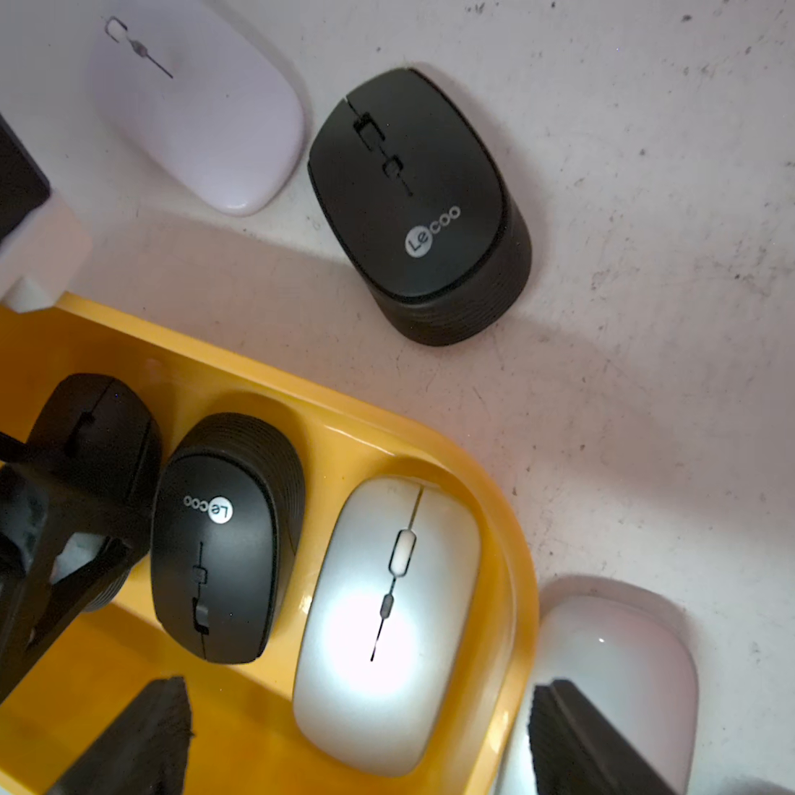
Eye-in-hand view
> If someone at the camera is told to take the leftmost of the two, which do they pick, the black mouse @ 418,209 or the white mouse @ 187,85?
the white mouse
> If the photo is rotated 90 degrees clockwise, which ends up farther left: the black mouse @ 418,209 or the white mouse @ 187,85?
the black mouse
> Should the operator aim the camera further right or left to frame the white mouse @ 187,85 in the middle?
left
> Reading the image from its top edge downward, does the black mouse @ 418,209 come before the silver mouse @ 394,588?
yes
